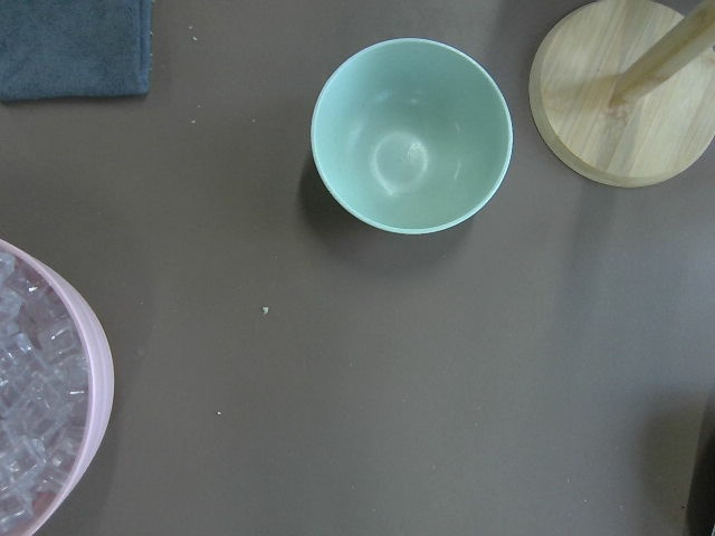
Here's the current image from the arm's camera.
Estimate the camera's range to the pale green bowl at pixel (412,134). 39.0 cm.
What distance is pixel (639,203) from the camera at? 40.0 cm.
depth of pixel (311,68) 40.8 cm.
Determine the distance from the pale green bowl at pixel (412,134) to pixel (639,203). 18.4 cm.
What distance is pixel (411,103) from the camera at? 38.3 cm.
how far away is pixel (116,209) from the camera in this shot 39.5 cm.
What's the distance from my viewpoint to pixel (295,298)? 39.0 cm.
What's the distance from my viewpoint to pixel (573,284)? 39.4 cm.
